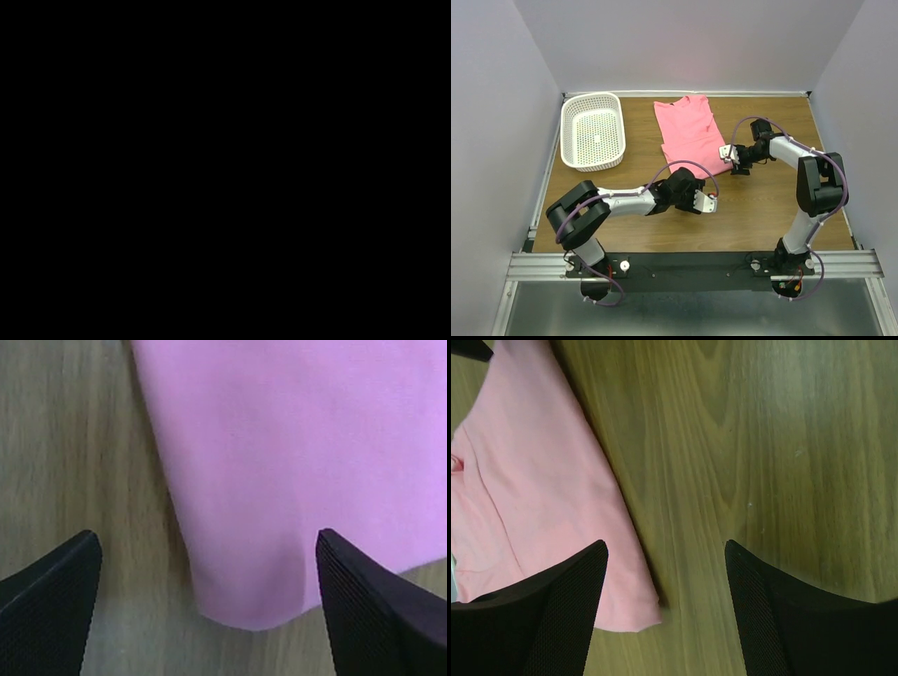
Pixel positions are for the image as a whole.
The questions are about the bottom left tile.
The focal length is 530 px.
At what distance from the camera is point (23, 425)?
6.16 inches

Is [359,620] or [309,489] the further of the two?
[309,489]

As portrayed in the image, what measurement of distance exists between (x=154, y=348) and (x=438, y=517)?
124 millimetres

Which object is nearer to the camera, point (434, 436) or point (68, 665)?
point (68, 665)

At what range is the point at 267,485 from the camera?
0.594ft

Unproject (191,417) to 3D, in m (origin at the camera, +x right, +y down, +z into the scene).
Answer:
(-0.010, -0.029, 0.168)

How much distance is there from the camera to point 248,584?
18.4cm

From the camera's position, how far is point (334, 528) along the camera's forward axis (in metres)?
0.191

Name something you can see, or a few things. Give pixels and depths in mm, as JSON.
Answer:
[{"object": "t-shirt", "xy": [368, 351], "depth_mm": 179}]

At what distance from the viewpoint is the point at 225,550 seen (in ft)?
0.592

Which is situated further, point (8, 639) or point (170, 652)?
point (170, 652)

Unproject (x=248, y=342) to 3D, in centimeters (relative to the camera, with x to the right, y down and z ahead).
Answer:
(0.8, -5.4, 16.8)

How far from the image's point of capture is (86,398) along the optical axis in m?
0.159

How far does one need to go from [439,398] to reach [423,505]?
4.0 centimetres

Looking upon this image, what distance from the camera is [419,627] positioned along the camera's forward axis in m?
0.081

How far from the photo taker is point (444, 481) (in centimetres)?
19.8

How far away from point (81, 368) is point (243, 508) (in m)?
0.069

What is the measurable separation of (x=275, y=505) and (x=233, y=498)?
0.052 ft
